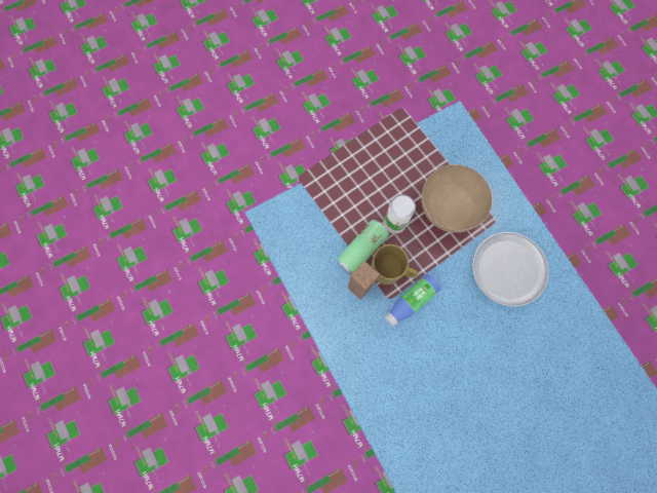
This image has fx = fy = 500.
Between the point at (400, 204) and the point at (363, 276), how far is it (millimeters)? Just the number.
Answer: 179
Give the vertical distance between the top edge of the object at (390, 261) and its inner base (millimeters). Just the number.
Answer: 76
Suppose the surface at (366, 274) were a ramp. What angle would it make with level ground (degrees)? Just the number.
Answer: 0
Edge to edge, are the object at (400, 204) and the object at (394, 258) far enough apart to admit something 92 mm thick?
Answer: No
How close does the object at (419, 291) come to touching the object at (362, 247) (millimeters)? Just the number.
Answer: 110
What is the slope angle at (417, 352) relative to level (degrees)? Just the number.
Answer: 0
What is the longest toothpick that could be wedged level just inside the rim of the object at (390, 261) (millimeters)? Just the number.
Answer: 73
